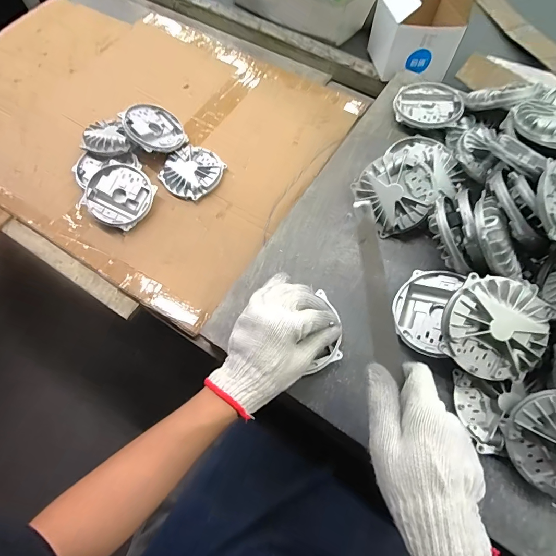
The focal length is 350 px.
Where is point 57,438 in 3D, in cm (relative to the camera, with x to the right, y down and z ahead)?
(-74.7, 54.3, 119.5)

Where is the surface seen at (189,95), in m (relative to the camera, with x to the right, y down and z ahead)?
(-0.190, -0.390, 0.755)

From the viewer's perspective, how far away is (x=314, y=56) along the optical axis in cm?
77.6

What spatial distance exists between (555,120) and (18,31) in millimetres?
1142

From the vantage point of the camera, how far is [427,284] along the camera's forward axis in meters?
0.463

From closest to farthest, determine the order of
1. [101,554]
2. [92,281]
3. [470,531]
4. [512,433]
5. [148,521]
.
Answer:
[470,531]
[101,554]
[512,433]
[148,521]
[92,281]

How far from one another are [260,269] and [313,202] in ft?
0.460

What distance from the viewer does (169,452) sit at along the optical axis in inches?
14.14

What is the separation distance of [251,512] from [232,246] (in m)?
0.396

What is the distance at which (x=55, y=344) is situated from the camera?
121.1 centimetres

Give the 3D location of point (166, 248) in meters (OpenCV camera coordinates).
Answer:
(-0.192, -0.051, 0.605)

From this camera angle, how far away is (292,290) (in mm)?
425

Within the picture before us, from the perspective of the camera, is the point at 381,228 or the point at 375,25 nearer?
the point at 381,228

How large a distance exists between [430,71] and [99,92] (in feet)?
2.270

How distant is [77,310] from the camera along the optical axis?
48.97 inches

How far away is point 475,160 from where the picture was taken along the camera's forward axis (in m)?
0.515

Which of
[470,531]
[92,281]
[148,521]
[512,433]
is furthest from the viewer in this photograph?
[92,281]

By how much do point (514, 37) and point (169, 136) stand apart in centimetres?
76.6

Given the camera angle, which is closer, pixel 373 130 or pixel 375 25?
pixel 373 130

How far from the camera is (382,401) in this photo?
12.08 inches

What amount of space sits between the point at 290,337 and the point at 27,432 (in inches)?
48.79

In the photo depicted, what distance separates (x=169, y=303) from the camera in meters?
0.553

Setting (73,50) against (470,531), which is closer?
(470,531)
